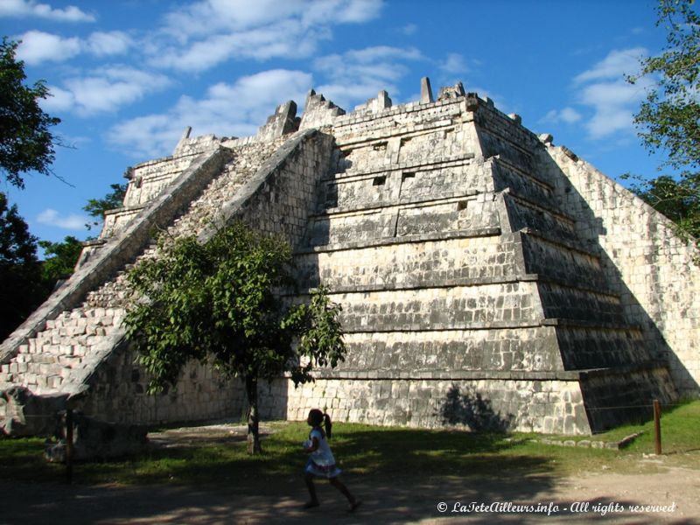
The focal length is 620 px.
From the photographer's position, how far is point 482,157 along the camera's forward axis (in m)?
15.9

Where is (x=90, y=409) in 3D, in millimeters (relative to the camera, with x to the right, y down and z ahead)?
(-4954, 2815, 11914)

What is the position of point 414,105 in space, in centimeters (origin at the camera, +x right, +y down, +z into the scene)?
(189, -463, 1838)

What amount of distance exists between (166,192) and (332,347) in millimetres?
11046

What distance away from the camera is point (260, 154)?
20688 millimetres

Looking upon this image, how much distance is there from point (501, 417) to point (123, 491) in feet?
23.4

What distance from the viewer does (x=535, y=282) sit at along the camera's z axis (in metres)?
12.7

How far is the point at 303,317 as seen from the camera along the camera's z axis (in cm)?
1006

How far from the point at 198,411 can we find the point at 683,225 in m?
10.9

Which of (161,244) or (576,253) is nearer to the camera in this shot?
(161,244)

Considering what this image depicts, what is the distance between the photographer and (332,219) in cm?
1739

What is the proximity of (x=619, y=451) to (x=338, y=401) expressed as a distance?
6.01m

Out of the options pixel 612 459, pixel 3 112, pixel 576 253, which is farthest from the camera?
pixel 576 253

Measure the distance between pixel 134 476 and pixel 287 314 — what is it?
3255mm

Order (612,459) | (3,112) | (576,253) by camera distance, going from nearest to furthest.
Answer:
1. (612,459)
2. (3,112)
3. (576,253)

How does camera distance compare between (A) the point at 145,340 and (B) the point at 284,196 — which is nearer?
(A) the point at 145,340

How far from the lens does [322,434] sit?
7234mm

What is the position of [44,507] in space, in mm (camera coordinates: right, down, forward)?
(-3553, 2852, 7250)

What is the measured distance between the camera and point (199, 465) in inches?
377

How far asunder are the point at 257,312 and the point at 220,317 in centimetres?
59

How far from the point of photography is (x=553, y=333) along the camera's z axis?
12109mm

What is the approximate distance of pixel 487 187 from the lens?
49.5ft

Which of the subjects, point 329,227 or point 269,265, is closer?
point 269,265
